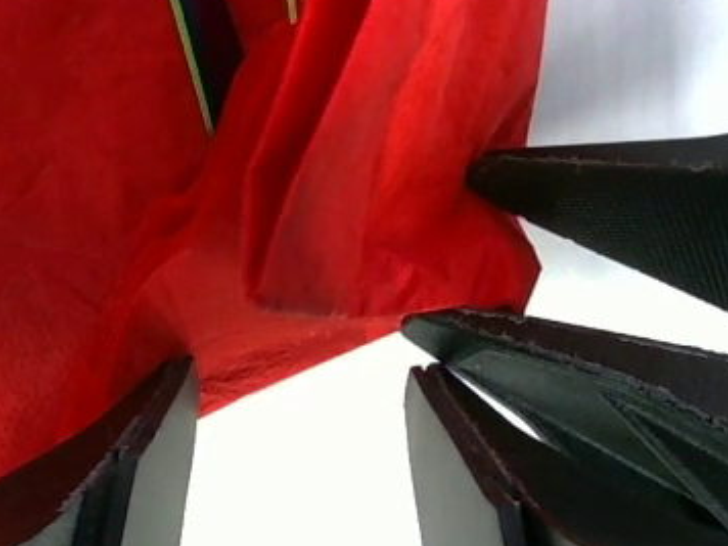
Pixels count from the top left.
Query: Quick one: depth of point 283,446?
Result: ~174 millimetres
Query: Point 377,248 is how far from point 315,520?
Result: ~80 millimetres
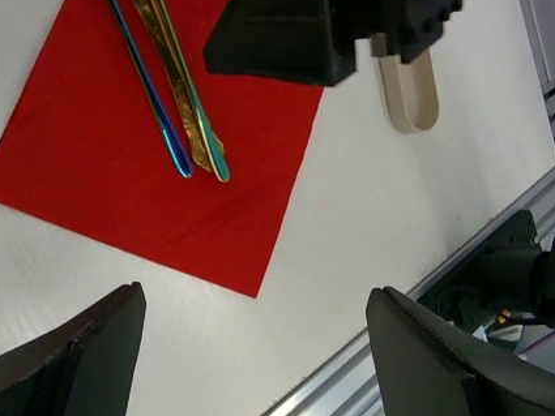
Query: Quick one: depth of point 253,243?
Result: ~386 millimetres
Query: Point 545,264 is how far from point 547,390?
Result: ~449 millimetres
